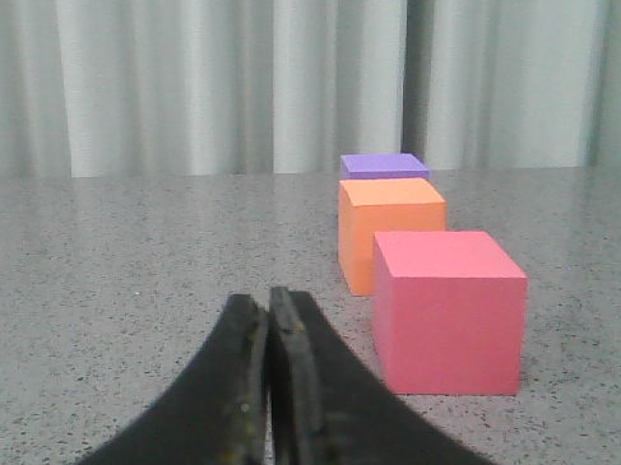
If you swept your eyes down from the top edge of the picture, which of the reddish-pink cube at (450, 289) or the orange cube at (394, 204) would you come to first?
the orange cube

A rope from the camera is just long enough to reach the purple cube at (397, 163). Would it reach the reddish-pink cube at (450, 289) too?
yes

